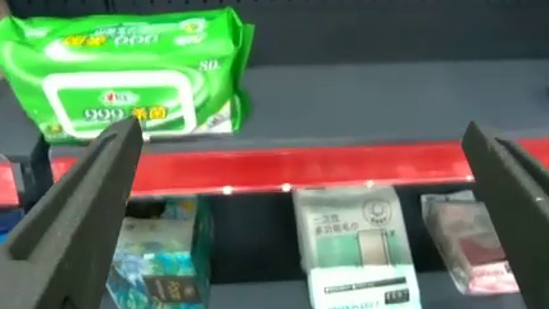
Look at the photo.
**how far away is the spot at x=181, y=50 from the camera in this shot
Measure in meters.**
0.328

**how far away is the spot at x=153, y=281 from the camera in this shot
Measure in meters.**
0.609

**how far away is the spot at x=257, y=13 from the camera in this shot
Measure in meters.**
0.596

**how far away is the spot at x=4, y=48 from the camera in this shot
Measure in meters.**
0.322

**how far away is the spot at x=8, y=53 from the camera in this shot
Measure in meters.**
0.322

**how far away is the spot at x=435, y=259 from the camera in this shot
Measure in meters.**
0.780

